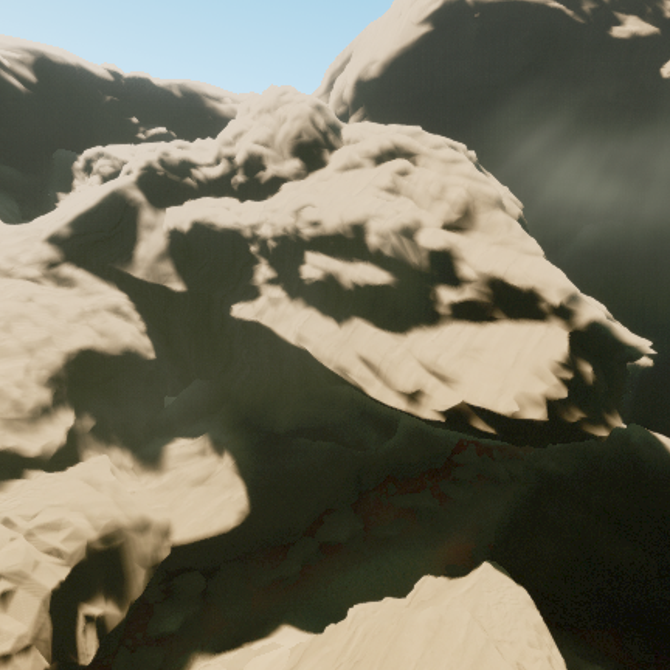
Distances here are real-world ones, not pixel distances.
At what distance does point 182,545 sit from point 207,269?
18.3 metres

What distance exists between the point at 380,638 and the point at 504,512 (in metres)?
18.9

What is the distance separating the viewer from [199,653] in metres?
21.5

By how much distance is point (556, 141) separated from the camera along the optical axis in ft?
225

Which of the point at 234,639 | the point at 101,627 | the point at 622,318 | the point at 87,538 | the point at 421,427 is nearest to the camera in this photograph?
the point at 101,627

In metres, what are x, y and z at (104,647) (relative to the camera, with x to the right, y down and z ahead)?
(-9.75, 13.22, 19.08)

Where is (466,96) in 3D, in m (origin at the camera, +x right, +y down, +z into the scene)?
(17.26, -31.99, 72.68)

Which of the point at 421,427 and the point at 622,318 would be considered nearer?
the point at 421,427

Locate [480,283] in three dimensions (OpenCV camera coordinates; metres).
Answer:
(7.60, -2.67, 27.93)

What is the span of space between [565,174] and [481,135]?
12400 mm

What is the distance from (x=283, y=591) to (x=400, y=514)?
13.5 m

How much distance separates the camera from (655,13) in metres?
70.9

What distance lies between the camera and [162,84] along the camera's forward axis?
214 ft

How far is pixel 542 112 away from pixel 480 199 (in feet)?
152

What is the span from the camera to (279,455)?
3100cm

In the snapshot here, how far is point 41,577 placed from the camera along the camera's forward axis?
54.9 ft

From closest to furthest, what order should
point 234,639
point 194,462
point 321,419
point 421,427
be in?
point 234,639, point 194,462, point 321,419, point 421,427

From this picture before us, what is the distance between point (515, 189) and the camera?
70.1m

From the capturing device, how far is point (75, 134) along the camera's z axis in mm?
52894

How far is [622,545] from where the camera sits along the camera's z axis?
29.0 meters

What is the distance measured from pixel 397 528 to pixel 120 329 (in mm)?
24040

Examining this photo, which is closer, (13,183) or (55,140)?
(13,183)

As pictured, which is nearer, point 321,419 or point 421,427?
point 321,419
